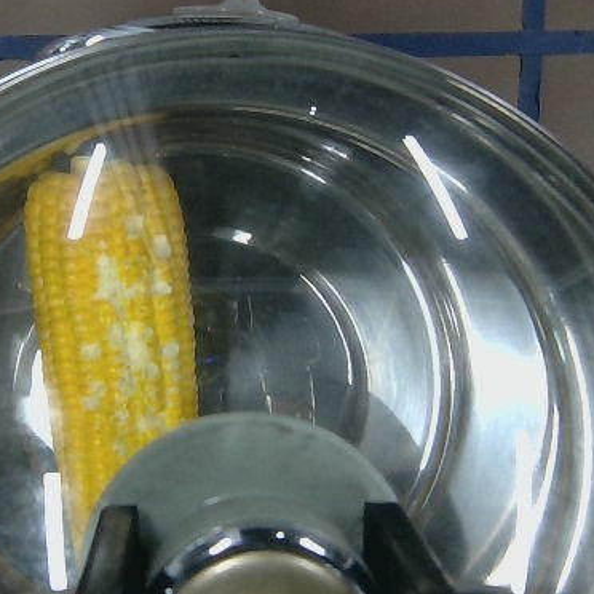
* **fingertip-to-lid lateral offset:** left by 2.0 cm
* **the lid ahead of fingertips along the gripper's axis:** 8.0 cm
